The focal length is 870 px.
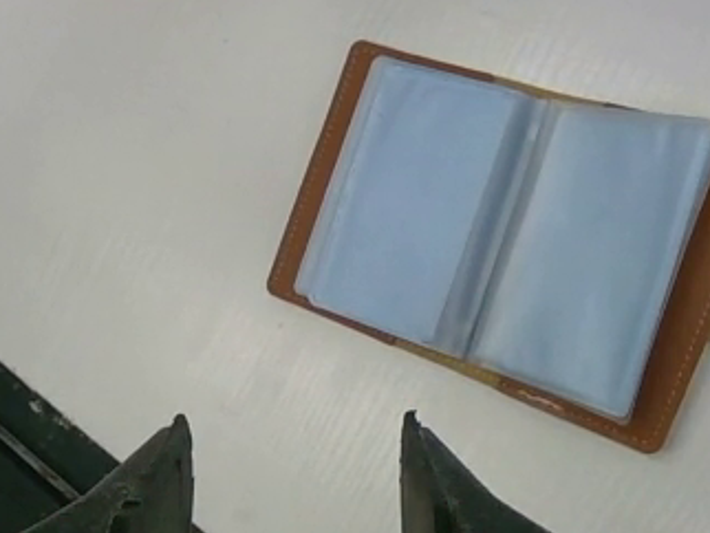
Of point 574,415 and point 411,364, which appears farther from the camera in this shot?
point 411,364

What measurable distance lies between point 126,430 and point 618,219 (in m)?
0.222

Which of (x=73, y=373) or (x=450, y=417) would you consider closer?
(x=450, y=417)

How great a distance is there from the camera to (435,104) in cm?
31.8

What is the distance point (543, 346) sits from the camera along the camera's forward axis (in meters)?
0.290

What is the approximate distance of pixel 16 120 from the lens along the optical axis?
0.414m

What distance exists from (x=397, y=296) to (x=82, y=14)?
0.689 feet

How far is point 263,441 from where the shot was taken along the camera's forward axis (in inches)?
13.48

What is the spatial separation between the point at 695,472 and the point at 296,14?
229mm

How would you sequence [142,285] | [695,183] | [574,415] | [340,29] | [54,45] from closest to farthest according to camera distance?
[695,183]
[574,415]
[340,29]
[142,285]
[54,45]

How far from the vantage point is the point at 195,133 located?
1.217 feet

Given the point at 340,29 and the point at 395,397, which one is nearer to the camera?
the point at 395,397

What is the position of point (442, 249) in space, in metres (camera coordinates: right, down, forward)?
(0.031, -0.005, 0.309)

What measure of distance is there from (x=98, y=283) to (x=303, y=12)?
14.7cm

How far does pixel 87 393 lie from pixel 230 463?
80 millimetres

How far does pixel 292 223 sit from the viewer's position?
341mm

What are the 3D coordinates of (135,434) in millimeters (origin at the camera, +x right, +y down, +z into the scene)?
(-95, 73, 367)

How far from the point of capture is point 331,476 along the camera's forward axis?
32.9 cm

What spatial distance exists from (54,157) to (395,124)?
17.4 cm

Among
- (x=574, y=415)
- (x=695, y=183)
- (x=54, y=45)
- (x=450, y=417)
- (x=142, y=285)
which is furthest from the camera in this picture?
(x=54, y=45)

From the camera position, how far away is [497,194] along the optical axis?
0.304 meters

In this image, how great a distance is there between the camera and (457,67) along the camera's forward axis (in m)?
0.326

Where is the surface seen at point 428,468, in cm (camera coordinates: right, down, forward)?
(1.0, 2.8, 11.8)
